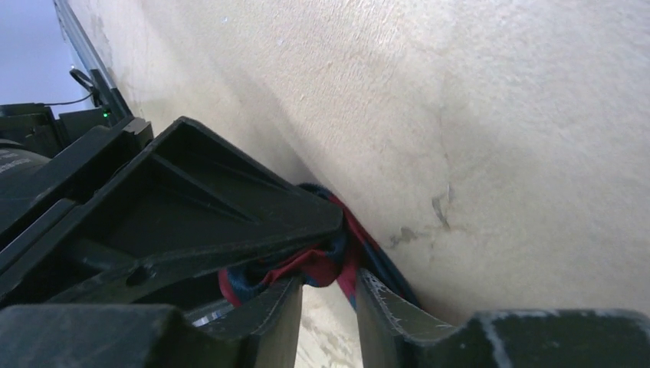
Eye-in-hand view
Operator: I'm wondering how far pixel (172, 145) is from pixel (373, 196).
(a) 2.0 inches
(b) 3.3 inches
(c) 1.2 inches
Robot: b
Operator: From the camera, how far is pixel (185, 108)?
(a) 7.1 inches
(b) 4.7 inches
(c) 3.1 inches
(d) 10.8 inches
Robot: d
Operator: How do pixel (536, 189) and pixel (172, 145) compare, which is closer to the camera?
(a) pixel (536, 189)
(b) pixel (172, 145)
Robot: a
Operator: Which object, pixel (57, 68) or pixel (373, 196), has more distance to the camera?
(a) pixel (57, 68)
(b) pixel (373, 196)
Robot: a
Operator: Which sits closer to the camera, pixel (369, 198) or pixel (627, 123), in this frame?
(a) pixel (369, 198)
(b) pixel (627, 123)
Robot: b
